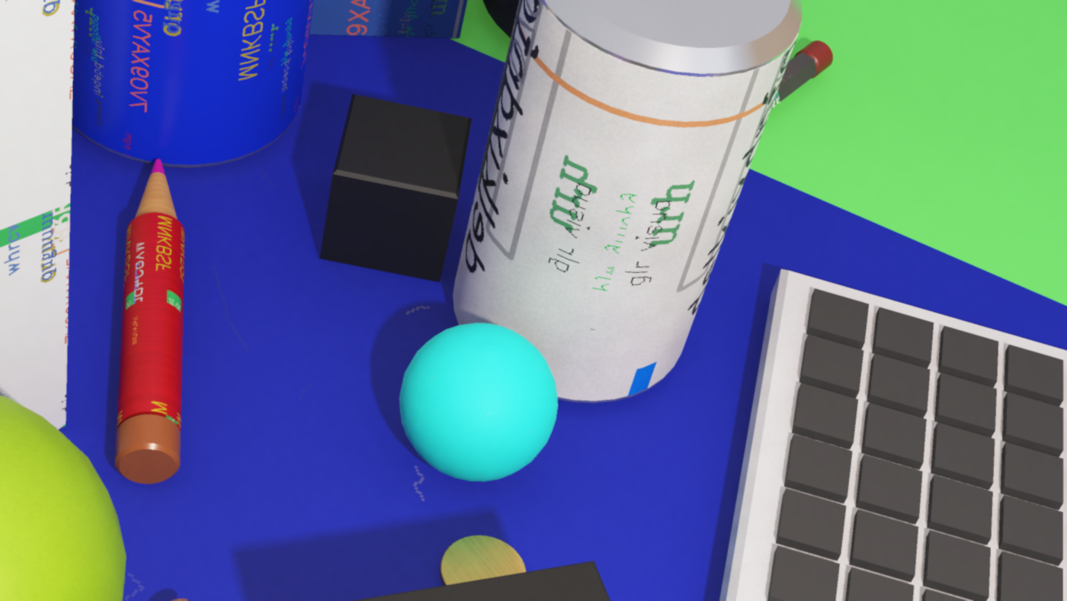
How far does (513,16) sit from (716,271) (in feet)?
0.365

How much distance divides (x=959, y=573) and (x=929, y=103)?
214mm

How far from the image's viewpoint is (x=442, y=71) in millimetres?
590

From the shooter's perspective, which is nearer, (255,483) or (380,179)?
(255,483)

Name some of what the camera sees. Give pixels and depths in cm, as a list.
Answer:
- marker [152,339]: 46.9 cm
- can [616,178]: 44.1 cm

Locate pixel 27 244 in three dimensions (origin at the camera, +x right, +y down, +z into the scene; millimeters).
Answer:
(-111, -12, 410)

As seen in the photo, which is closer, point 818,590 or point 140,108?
point 818,590

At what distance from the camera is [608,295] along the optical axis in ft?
1.537

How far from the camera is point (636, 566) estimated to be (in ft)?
1.538

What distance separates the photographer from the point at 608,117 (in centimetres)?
42.9

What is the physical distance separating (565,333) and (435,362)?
40 millimetres

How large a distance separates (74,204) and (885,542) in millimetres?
239

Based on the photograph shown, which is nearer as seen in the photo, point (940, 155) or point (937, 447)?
point (937, 447)

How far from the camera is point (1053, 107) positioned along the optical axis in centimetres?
64.1

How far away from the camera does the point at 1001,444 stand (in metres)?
0.503

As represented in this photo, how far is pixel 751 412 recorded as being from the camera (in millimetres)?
509

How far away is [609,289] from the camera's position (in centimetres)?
46.7

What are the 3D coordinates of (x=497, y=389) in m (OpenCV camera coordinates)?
(-0.009, 0.021, 0.451)
